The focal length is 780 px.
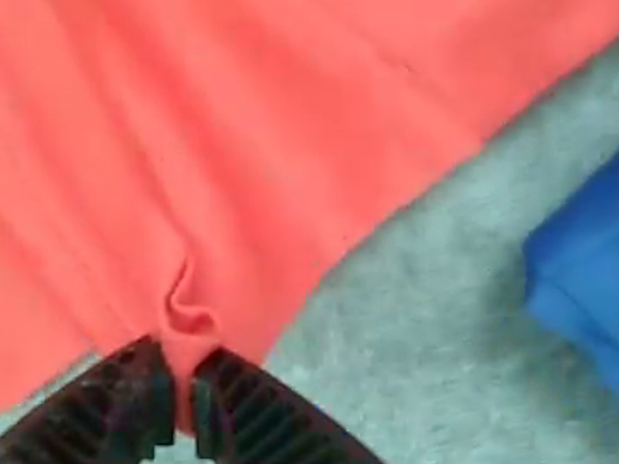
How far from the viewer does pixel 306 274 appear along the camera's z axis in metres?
0.16

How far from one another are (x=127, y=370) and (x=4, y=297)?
50 millimetres

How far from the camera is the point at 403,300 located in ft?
0.59

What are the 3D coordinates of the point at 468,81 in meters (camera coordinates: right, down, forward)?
(0.030, -0.029, 0.154)

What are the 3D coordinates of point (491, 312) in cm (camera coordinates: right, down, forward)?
(4.2, 1.9, 18.5)

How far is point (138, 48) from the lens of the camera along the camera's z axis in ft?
0.47

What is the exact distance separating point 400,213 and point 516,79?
0.117 ft

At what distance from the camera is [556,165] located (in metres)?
0.17

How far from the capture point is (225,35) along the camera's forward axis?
14.4 centimetres

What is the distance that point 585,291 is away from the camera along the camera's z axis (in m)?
0.15

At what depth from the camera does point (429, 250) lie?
17.6cm

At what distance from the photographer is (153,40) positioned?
0.468 ft

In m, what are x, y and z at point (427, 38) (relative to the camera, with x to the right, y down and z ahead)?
(0.022, -0.036, 0.149)

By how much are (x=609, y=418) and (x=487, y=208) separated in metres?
0.07

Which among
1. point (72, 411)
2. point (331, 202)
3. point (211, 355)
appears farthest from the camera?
point (331, 202)

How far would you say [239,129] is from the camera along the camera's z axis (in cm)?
14.7

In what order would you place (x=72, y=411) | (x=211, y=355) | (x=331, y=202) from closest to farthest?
(x=72, y=411) → (x=211, y=355) → (x=331, y=202)

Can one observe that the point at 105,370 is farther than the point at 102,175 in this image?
No

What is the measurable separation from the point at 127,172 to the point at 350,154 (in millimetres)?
43

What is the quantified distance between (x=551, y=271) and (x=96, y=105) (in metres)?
0.09

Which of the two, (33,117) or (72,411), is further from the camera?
(33,117)

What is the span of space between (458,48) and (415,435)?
0.09 metres
